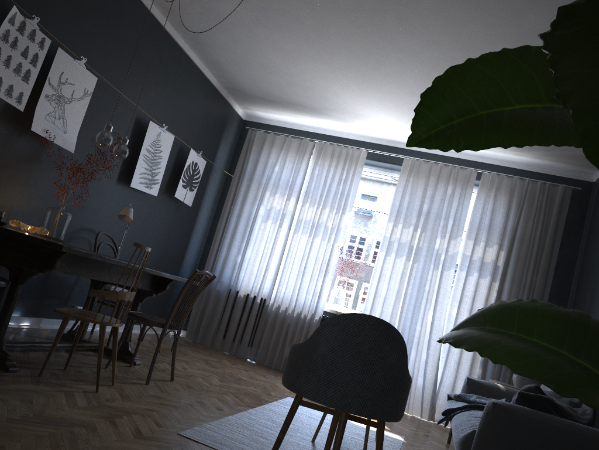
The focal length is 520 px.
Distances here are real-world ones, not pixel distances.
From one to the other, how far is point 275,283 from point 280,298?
19 cm

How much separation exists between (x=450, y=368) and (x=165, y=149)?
375 centimetres

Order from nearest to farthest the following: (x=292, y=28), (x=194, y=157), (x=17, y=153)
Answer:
(x=17, y=153), (x=292, y=28), (x=194, y=157)

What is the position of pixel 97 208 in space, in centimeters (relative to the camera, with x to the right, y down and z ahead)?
(-182, -22, 467)

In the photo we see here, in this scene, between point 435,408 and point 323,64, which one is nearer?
point 323,64

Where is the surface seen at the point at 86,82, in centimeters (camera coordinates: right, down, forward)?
(-167, -119, 408)

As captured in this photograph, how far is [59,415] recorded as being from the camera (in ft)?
7.62

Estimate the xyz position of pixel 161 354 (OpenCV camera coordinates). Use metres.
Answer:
(-1.26, 1.10, 4.71)

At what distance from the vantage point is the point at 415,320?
18.5 ft

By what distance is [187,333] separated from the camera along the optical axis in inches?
250

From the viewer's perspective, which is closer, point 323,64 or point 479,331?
point 479,331

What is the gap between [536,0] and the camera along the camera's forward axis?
3.26 meters

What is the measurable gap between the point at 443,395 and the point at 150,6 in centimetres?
479

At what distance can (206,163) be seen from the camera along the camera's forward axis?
6308 mm

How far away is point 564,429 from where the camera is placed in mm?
2310

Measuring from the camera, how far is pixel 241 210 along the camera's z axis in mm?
6512

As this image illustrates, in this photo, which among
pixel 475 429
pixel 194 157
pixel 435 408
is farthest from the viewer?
pixel 194 157

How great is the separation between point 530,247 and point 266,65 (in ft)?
11.1

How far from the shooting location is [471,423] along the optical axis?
123 inches

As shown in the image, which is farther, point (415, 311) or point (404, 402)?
point (415, 311)

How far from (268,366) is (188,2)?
3.89 meters

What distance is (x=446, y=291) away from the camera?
564cm

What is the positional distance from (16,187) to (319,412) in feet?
9.36
